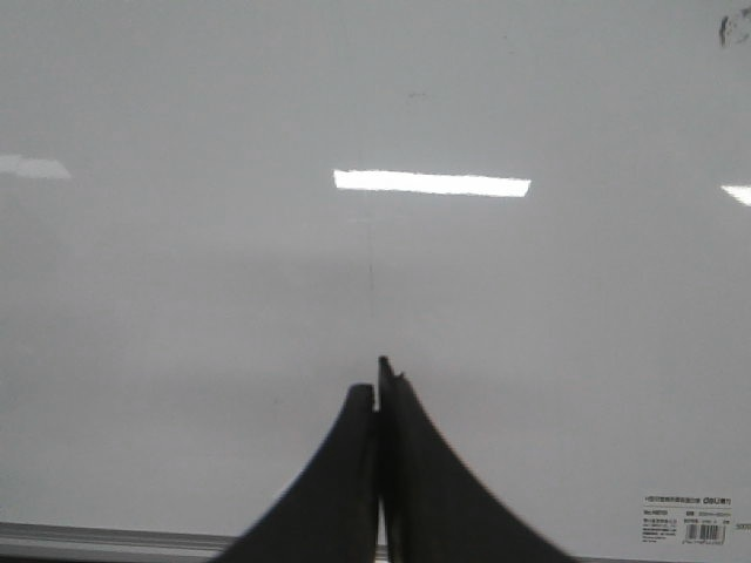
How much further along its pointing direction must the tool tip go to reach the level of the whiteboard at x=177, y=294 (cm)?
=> about 19.4 cm
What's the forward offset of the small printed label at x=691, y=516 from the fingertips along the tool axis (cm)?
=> about 16.0 cm
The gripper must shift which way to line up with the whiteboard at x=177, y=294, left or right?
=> left
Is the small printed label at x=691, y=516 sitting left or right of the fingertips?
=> right
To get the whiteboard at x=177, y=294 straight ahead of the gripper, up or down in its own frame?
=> down
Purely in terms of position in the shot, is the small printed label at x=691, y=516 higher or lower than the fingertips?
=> lower
